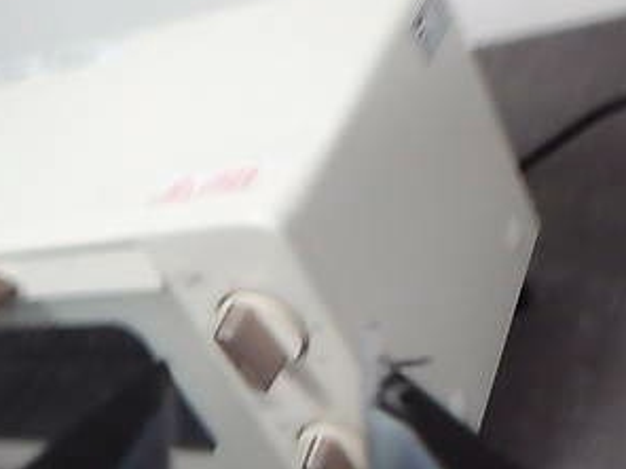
- Can you tell me which is farther away, point (534, 191) or point (440, 83)? Tell me briefly.
- Point (534, 191) is the more distant one.
- Can you tell if point (34, 366) is more than 27cm away from the camera?
- Yes
- What distance separates point (240, 250) from the camera in cm? Tell me briefly.
- Approximately 33.2cm.
- Find which of point (259, 66) and point (60, 448) lies farther from the camera. Tell me briefly.
- Point (259, 66), I'd say.
- depth from camera for point (278, 267)
In cm, please. Tell me briefly.
- Approximately 33.0cm.
- how far point (278, 267) from point (259, 66)
In cm, please. Tell me briefly.
- It comes to 12.9cm.
- In three-dimensional space, how far apart are point (440, 83) and point (534, 191) in cm? Tell me briefly.
- About 20.0cm apart.
